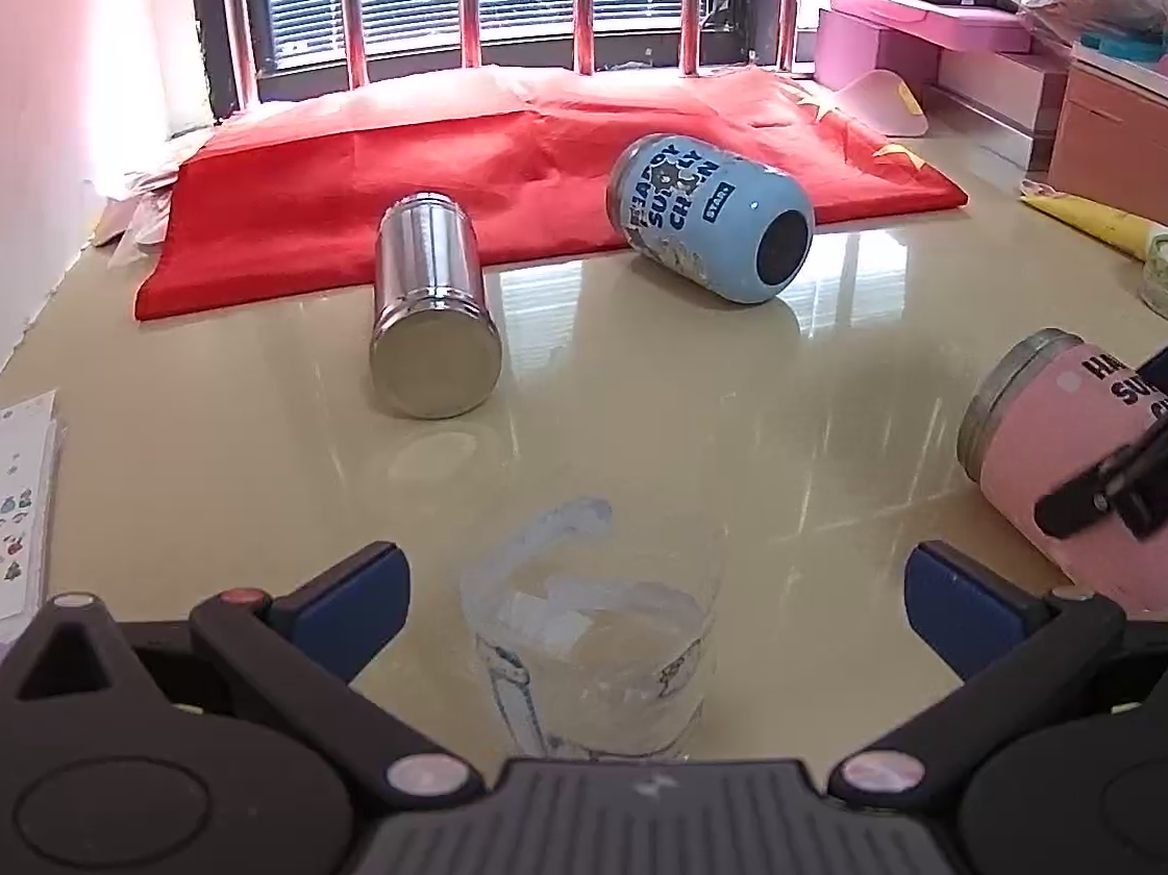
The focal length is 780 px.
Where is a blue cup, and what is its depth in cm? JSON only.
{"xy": [728, 223], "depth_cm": 42.8}
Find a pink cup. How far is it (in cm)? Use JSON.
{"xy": [1059, 401], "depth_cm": 26.7}
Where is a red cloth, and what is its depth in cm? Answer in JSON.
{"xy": [283, 199], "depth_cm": 55.8}
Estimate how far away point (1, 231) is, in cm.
41.7
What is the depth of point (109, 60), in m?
0.62
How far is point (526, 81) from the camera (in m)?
0.76
